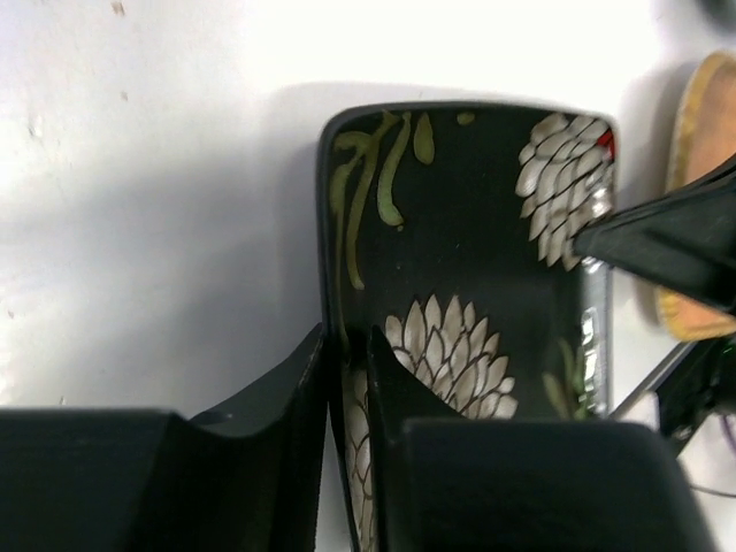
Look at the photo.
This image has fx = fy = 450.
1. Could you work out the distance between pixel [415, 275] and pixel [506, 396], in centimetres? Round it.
Somewhere around 8 cm.
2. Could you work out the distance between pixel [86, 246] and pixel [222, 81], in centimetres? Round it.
Somewhere around 6 cm.
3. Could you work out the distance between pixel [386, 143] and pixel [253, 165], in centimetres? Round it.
Somewhere around 5 cm.
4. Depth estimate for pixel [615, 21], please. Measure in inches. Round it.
10 in.
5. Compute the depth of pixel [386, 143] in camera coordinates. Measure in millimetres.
It's 156 mm away.
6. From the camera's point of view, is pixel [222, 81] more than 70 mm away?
yep
